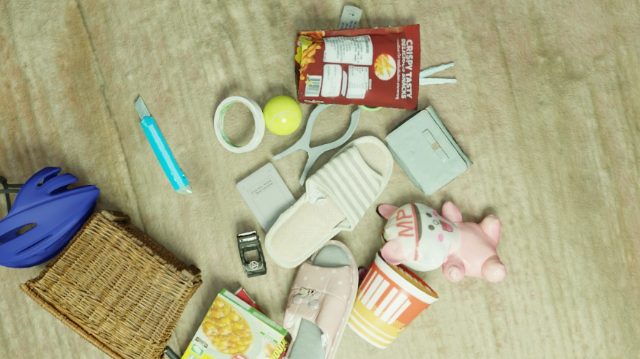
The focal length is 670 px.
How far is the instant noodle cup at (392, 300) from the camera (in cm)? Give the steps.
Opposite edges: (411, 271), (360, 337)
Real span parallel to the image plane ≈ 14.0 cm
Apparent span = √((411 − 360)² + (337 − 271)²) = 83 px
Depth = focal length × real span / apparent span = 670 × 14.0 / 83 = 113.0 cm
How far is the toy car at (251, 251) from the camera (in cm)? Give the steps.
Opposite edges: (246, 232), (256, 276)
Real span parallel to the image plane ≈ 7.7 cm
Apparent span = √((256 − 246)² + (276 − 232)²) = 45 px
Depth = focal length × real span / apparent span = 670 × 7.7 / 45 = 114.6 cm
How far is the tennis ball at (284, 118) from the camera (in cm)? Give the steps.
Opposite edges: (282, 95), (282, 135)
Real span parallel to the image plane ≈ 6.8 cm
Apparent span = 135 − 95 = 40 px
Depth = focal length × real span / apparent span = 670 × 6.8 / 40 = 113.9 cm
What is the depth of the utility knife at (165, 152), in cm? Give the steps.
Opposite edges: (134, 101), (185, 193)
Real span parallel to the image plane ≈ 18.1 cm
Apparent span = √((185 − 134)² + (193 − 101)²) = 105 px
Depth = focal length × real span / apparent span = 670 × 18.1 / 105 = 115.5 cm
